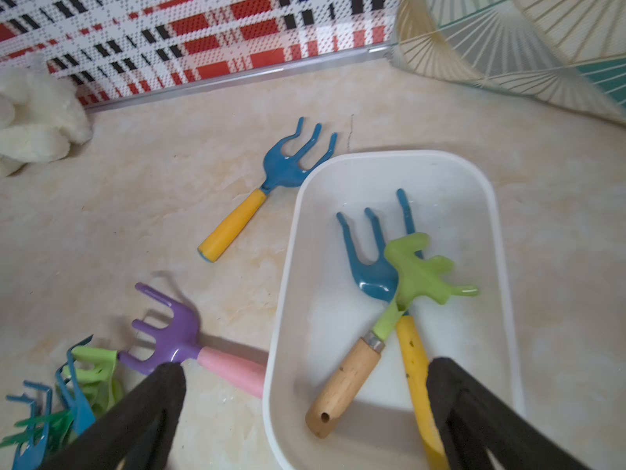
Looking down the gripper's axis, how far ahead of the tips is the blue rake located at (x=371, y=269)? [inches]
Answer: 6.0 in
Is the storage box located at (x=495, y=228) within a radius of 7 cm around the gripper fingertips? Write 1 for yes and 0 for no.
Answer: 0
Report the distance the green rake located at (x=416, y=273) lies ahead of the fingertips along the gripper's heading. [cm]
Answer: 12.7 cm
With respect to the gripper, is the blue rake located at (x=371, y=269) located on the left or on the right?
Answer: Right
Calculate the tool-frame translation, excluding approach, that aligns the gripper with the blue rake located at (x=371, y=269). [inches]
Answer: 2.6 in to the right and 2.3 in down
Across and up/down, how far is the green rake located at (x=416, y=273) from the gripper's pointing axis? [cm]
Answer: 9.8 cm to the right and 4.4 cm down
